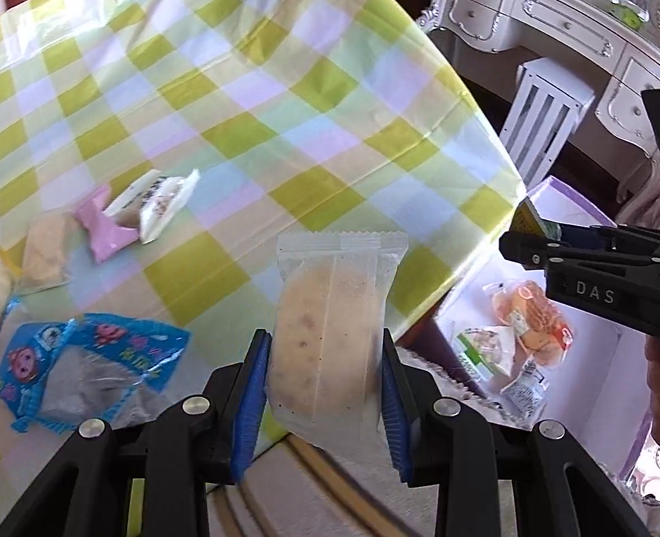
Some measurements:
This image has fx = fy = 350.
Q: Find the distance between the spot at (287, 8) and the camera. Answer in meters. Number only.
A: 0.333
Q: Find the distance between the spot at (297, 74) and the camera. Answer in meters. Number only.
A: 0.348
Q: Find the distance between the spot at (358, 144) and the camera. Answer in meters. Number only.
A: 0.313
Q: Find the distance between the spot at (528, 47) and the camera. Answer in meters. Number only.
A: 1.174
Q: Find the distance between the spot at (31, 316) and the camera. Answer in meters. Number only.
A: 0.185
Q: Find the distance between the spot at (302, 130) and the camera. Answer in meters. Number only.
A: 0.316
